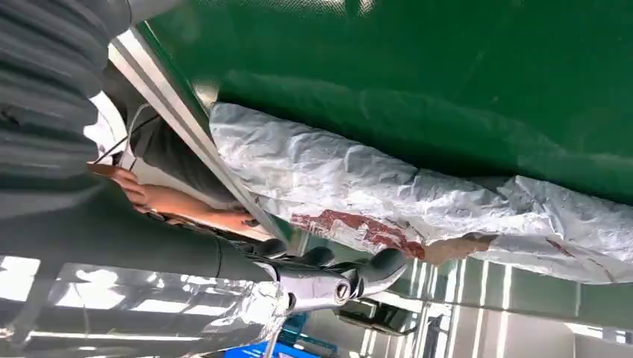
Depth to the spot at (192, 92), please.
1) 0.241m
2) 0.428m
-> 1) 0.241m
